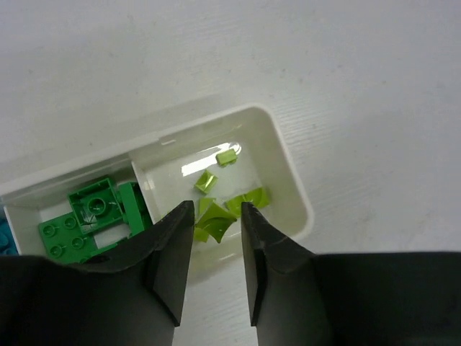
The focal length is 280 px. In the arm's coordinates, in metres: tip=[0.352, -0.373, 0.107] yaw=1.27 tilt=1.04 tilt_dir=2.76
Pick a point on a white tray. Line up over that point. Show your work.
White tray: pixel (292, 180)
Spot straight below the gripper: (212, 211)
Offset right in the image ≈ 0.052 m
Offset up in the image ≈ 0.019 m
Image right, in the arm's axes = (cos(yaw), sin(yaw)) = (cos(1.27), sin(1.27)) = (0.296, 0.955)
Image up, in the arm's axes = (-sin(yaw), cos(yaw)) = (-0.955, 0.296)
Move = offset right * image right + offset up * image up = 0.052 * (0.296, 0.955) + 0.019 * (-0.955, 0.296) = (-0.003, 0.055) m
Target = tip + move = (0.352, -0.373) + (-0.003, 0.055) = (0.349, -0.318) m
Length of the move = sqrt((-0.003)^2 + 0.055^2) = 0.055 m
Lined up before the move (within 0.02 m)? 0.055 >= 0.02, so no
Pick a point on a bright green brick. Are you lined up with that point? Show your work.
Bright green brick: pixel (94, 216)
Spot straight below the gripper: (212, 211)
Offset right in the image ≈ -0.086 m
Offset up in the image ≈ -0.005 m
Image right, in the arm's axes = (cos(yaw), sin(yaw)) = (cos(1.27), sin(1.27)) = (0.296, 0.955)
Image up, in the arm's axes = (-sin(yaw), cos(yaw)) = (-0.955, 0.296)
Move = offset right * image right + offset up * image up = -0.086 * (0.296, 0.955) + (-0.005) * (-0.955, 0.296) = (-0.021, -0.084) m
Target = tip + move = (0.352, -0.373) + (-0.021, -0.084) = (0.331, -0.457) m
Length of the move = sqrt((-0.021)^2 + (-0.084)^2) = 0.087 m
Lined up (within 0.02 m)? 0.087 >= 0.02, so no
